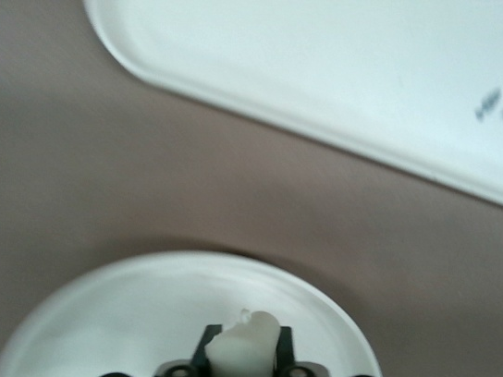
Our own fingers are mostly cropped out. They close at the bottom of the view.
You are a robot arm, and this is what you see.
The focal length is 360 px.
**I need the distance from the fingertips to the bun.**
Roughly 46 mm.

